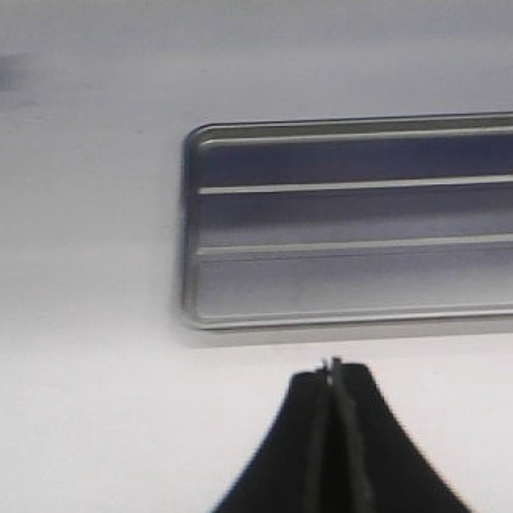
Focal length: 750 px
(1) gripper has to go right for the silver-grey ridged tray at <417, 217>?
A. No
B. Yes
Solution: B.
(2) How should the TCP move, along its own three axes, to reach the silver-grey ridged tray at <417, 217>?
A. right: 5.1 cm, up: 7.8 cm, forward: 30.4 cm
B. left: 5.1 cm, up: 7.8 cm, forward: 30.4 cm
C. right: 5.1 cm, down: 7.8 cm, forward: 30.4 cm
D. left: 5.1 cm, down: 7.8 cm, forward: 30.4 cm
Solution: C.
